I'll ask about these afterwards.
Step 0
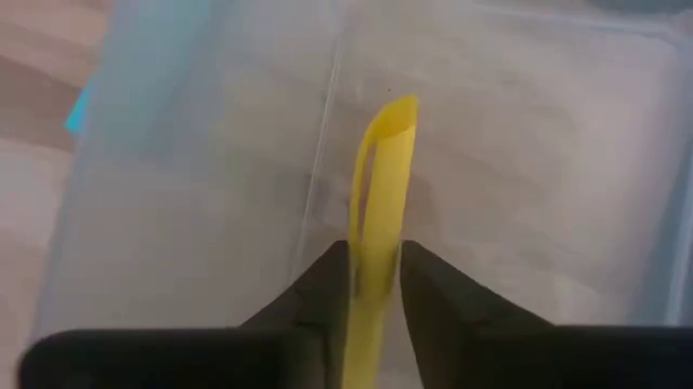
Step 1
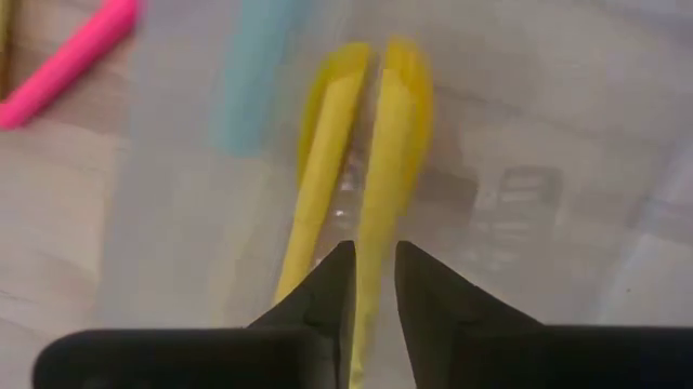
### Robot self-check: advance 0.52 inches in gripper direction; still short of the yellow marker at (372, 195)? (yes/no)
yes

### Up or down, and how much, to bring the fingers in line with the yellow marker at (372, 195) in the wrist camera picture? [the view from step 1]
up by 0.4 inches

